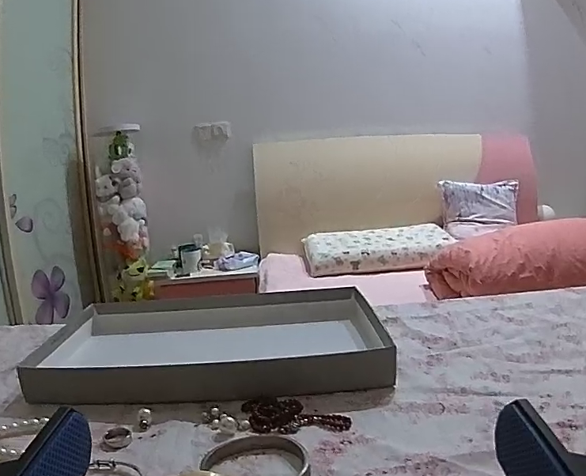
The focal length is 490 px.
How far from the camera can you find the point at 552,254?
126.1 centimetres

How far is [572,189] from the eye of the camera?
2.506m

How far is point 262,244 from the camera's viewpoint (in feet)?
7.907

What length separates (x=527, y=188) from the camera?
2398mm

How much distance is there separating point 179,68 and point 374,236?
1306 millimetres

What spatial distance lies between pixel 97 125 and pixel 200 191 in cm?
67.0

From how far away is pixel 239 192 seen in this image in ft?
8.069

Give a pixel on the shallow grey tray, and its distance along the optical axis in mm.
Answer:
[209,372], 369 mm

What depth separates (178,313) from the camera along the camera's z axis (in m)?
0.568

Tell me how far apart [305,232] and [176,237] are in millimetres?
664

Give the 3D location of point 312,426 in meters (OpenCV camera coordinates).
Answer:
(0.014, 0.133, 0.329)

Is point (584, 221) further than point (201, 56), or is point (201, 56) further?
point (201, 56)

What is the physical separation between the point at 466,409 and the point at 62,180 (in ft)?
7.257

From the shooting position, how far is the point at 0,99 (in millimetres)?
1523

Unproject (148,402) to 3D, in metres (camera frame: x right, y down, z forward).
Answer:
(-0.119, 0.134, 0.373)

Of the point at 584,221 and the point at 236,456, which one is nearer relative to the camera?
the point at 236,456

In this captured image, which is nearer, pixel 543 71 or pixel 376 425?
pixel 376 425

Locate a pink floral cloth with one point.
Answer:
[533, 387]

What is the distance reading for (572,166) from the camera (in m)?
2.493
